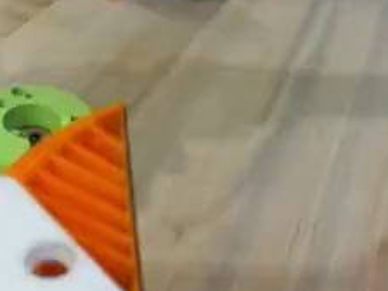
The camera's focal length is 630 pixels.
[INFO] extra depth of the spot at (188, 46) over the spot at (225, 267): 18.8 cm
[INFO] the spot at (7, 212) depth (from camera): 14.0 cm
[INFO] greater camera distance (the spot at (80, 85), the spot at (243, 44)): the spot at (243, 44)
